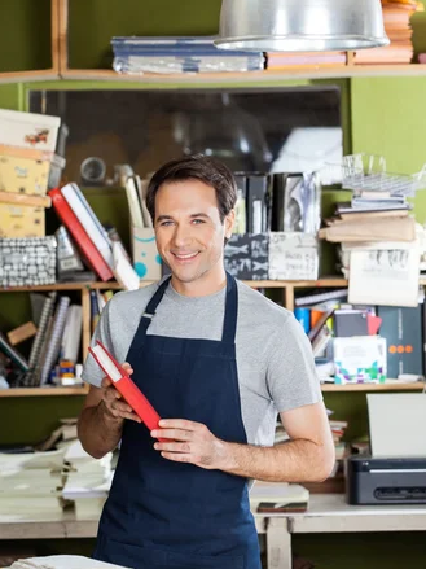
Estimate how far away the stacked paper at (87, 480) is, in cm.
444.5
